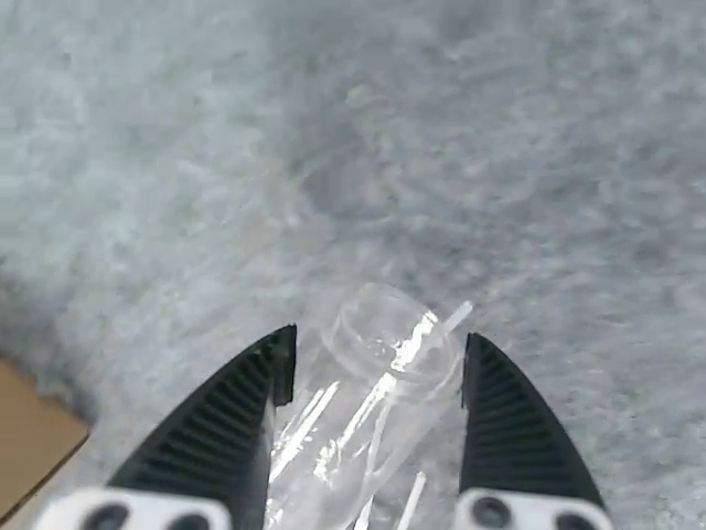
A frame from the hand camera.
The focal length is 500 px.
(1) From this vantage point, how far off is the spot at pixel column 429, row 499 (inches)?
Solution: around 7.1 in
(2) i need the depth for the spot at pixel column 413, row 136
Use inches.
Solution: around 6.0 in
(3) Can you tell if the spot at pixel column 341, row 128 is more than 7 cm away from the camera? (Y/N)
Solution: Y
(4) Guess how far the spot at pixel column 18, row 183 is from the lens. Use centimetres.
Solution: around 17.2 cm
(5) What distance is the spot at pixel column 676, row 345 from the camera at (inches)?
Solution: around 6.3 in
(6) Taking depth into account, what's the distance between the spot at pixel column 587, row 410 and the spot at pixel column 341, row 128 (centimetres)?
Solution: around 12.4 cm
